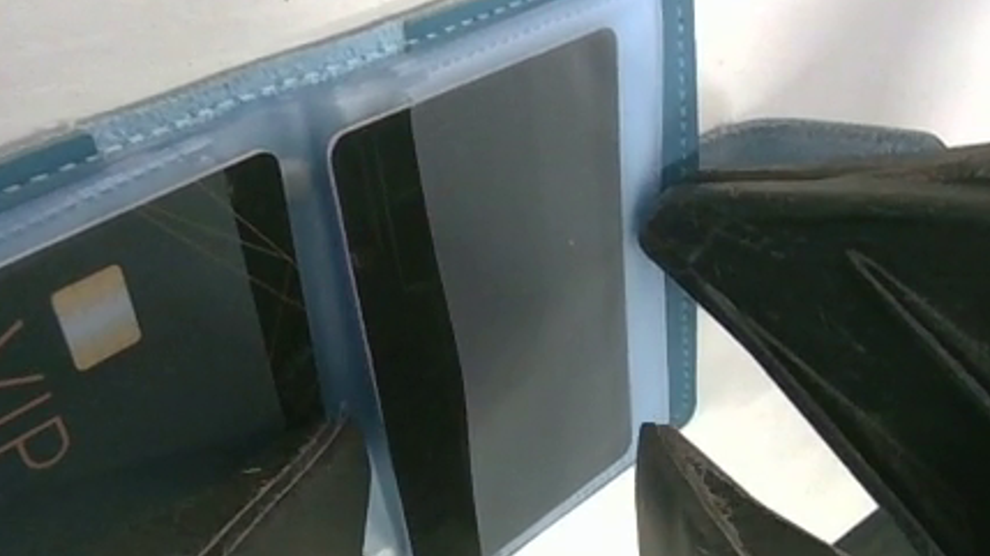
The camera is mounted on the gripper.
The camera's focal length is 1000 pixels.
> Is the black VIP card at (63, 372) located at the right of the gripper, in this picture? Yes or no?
no
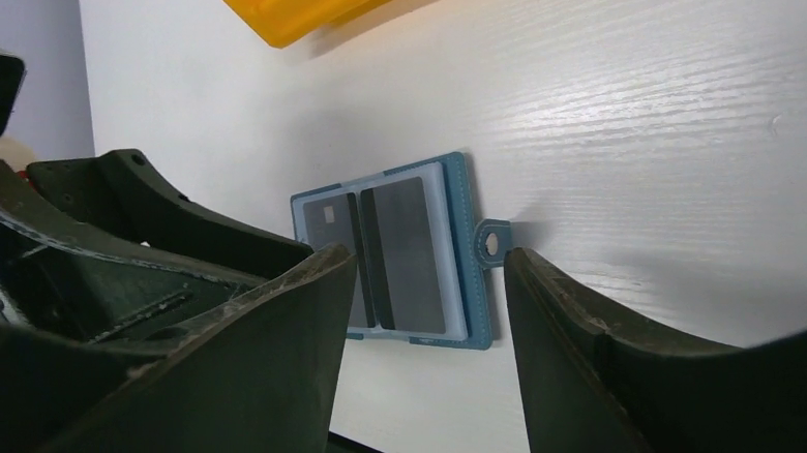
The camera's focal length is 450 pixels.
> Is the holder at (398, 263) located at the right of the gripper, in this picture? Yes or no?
no
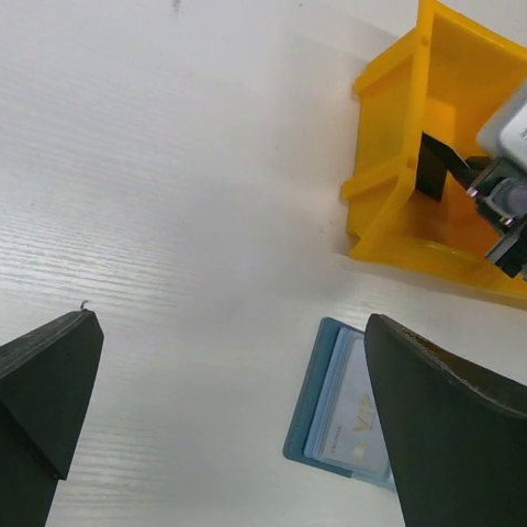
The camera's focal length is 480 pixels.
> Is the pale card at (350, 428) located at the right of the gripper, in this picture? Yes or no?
yes
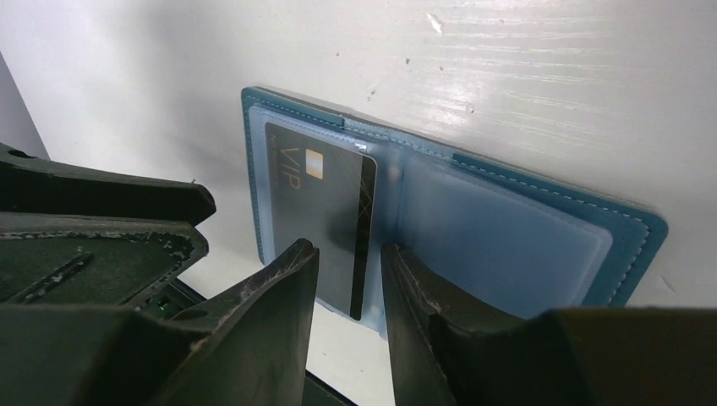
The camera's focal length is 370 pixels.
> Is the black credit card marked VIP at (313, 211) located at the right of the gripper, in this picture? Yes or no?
no
